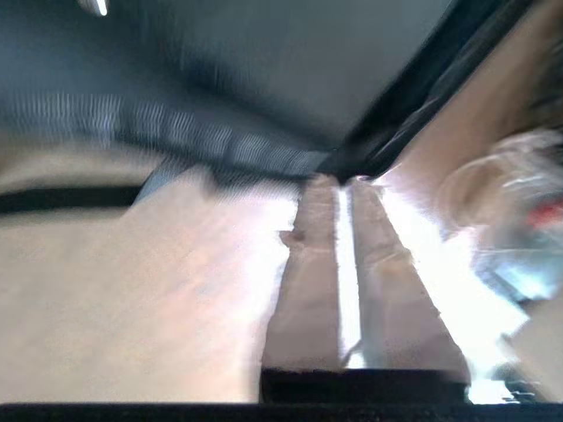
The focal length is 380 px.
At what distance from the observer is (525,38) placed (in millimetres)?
436

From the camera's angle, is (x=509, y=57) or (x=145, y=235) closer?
(x=145, y=235)

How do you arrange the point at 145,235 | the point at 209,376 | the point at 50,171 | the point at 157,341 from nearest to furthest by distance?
the point at 50,171
the point at 145,235
the point at 157,341
the point at 209,376

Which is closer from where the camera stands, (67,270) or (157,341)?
(67,270)

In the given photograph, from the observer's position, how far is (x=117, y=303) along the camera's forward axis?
0.356 metres

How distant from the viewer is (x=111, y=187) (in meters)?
0.288

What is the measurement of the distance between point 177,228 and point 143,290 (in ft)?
0.237

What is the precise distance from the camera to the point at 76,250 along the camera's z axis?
305 millimetres

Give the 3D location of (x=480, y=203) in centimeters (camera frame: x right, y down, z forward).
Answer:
(35.3, -1.3, 64.3)

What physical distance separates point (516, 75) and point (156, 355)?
0.560 m

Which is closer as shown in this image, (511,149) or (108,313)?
(108,313)

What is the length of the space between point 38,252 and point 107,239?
1.80 inches

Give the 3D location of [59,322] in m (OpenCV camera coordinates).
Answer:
(-0.188, 0.095, 0.335)

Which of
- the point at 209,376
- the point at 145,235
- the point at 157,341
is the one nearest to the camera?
the point at 145,235

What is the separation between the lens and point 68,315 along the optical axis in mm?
336

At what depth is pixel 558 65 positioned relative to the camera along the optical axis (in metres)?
0.498

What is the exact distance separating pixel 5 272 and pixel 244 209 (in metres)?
0.189

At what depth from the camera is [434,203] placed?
563 millimetres

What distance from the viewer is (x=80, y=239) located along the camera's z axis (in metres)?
0.300

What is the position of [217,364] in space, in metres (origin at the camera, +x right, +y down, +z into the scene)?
(-0.084, 0.205, 0.507)

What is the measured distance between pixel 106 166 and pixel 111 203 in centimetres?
3.2

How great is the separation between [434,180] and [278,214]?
259 mm

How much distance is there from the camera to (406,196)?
1.665ft
